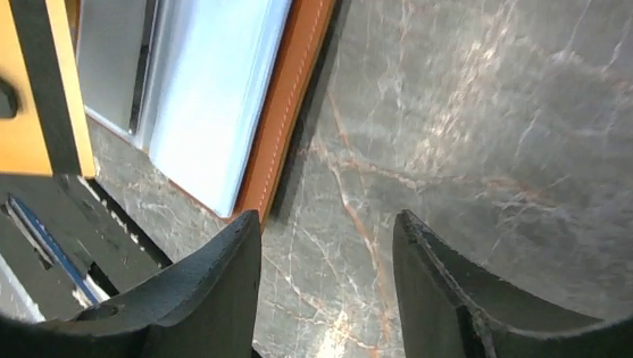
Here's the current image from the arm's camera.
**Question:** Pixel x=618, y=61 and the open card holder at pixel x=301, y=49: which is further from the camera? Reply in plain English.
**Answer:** Between pixel x=618, y=61 and the open card holder at pixel x=301, y=49, the more distant from the lens is the open card holder at pixel x=301, y=49.

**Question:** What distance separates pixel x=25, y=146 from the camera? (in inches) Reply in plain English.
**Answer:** Pixel x=25, y=146 is at a depth of 8 inches.

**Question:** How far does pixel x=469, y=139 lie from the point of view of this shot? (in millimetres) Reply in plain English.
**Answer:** Along the camera's viewing axis, pixel x=469, y=139 is 149 millimetres out.

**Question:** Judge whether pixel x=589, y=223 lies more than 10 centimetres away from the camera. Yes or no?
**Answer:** Yes

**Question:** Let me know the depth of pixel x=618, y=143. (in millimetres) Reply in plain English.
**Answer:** Seen from the camera, pixel x=618, y=143 lies at a depth of 125 millimetres.

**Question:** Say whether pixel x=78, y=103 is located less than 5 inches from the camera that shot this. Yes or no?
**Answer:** No

